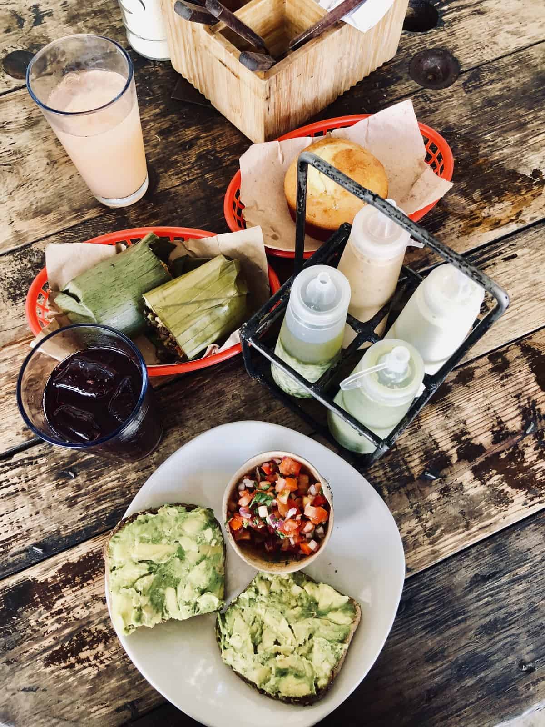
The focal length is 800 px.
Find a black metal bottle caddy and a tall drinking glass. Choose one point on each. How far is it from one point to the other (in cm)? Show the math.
Black metal bottle caddy: pixel (363, 330), depth ≈ 65.7 cm
Tall drinking glass: pixel (93, 113), depth ≈ 70.1 cm
Gap across the image ≈ 29.8 cm
Depth gap = 70.1 - 65.7 = 4.4 cm
Distance = √(gap across the image² + depth gap²) = √(29.8² + 4.4²) = 30.1 cm
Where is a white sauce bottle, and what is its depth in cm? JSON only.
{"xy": [373, 265], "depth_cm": 62.4}
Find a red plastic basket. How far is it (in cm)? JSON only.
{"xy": [129, 238], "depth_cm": 75.1}
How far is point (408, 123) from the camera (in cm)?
78.5
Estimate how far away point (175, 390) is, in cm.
74.3
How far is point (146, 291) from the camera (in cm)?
71.8
